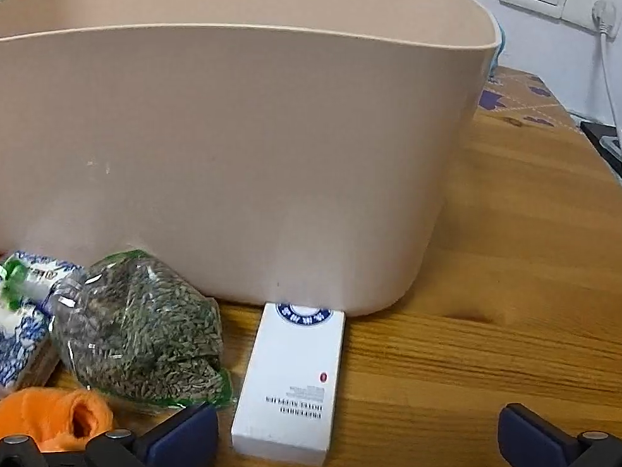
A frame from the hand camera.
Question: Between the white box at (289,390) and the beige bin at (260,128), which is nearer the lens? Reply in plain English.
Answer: Of the beige bin at (260,128) and the white box at (289,390), nearest the camera position is the beige bin.

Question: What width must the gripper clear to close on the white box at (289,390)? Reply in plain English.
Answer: To grasp the white box at (289,390), the gripper must open about 3.1 cm.

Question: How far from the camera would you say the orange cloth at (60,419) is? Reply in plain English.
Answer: From the lens, the orange cloth at (60,419) is about 12.0 cm away.

